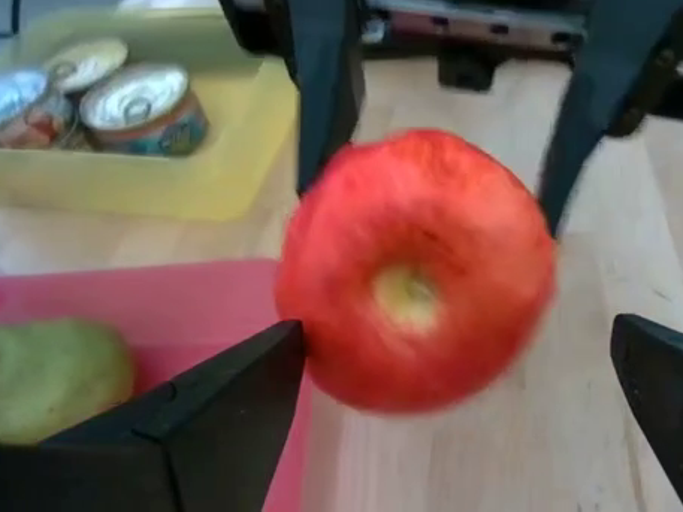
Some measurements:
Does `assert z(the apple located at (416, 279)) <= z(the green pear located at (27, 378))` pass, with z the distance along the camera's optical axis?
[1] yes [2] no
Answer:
1
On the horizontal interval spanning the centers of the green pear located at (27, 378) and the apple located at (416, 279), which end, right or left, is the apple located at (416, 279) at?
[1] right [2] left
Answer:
1
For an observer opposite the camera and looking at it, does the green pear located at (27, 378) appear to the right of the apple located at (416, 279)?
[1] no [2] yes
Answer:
2
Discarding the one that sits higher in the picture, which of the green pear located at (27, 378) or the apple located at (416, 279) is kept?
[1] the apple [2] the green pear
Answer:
2
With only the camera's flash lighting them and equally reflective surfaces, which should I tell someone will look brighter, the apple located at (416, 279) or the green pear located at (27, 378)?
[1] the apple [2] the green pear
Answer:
1
